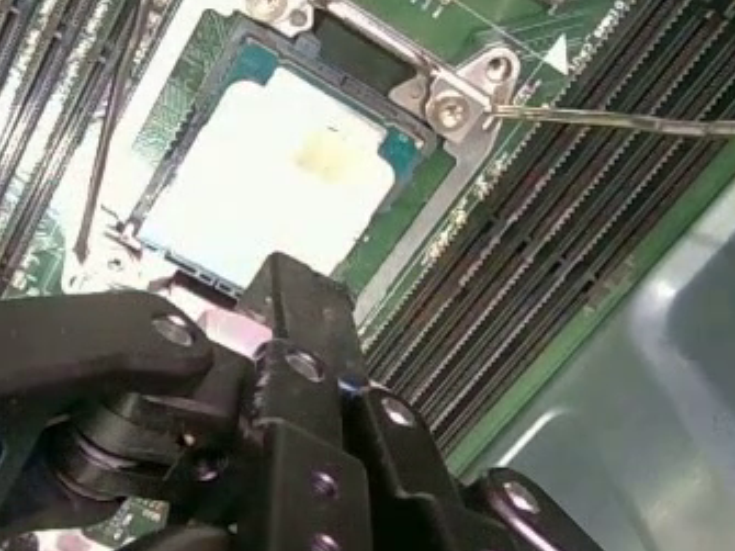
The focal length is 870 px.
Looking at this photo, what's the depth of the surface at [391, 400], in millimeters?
Estimated at 138 millimeters.
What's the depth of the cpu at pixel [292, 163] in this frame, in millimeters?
Roughly 196 millimeters.
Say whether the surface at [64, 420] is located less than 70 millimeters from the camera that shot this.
no
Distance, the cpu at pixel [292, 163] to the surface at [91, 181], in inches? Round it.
Just about 2 inches.
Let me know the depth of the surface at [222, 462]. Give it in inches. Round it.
The surface at [222, 462] sits about 4 inches away.
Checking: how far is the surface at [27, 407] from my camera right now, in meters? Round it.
I'd say 0.09 meters.
